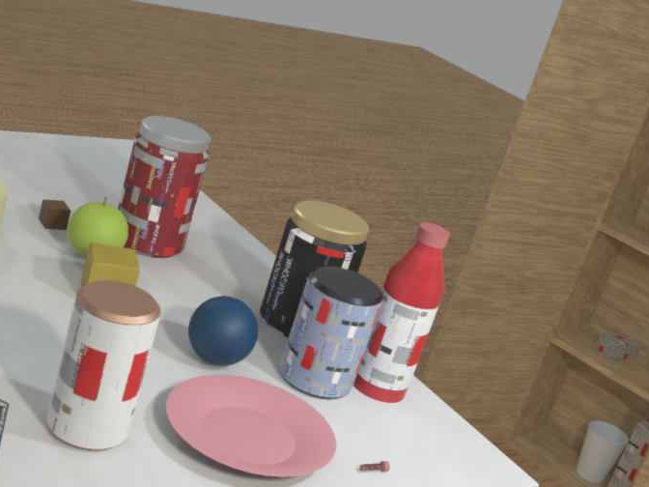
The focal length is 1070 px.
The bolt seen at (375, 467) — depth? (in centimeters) Roughly 93.4 cm
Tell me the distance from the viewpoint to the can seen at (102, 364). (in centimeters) Roughly 80.9 cm
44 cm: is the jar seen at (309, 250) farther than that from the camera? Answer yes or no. Yes
